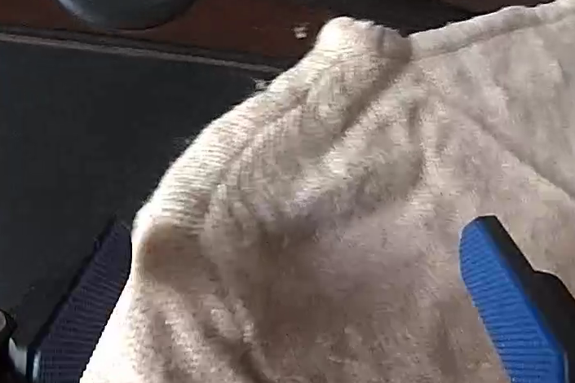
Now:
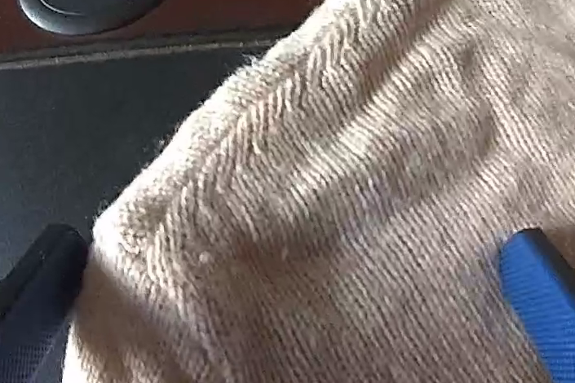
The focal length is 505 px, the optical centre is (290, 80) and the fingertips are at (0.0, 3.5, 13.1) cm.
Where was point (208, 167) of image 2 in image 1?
[236, 170]
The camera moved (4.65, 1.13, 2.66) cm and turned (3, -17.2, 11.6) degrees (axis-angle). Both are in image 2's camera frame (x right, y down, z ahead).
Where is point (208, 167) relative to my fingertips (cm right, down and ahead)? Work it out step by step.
Match in image 1: (236, 170)
Lens distortion: small
With the camera's turn undone = (236, 170) rotated by (-3, 17.2, -11.6) degrees = (411, 193)
Disparity in x = 411 - 208 = 203 px
Pixels from centre = 411 - 290 = 121 px
Depth = (focal length * move right - pixels from centre * move ahead) / disparity = (505 * 4.65 - 121 * 2.66) / 203 = (2348.25 - 321.86) / 203 = 2026.39 / 203 = 10.0 cm
Right of the camera = (x - centre x) * depth / focal length = (208 - 290) * 10.0 / 505 = -1.6 cm
Down from the camera = (y - centre y) * depth / focal length = (167 - 80) * 10.0 / 505 = 1.7 cm
From the fingertips = (right, down, depth) - fingertips = (-1.6, 1.7, 10.0) - (0.0, 3.5, 13.1) = (-1.6, -1.8, -3.1) cm
Is that point where the fingertips would close? no
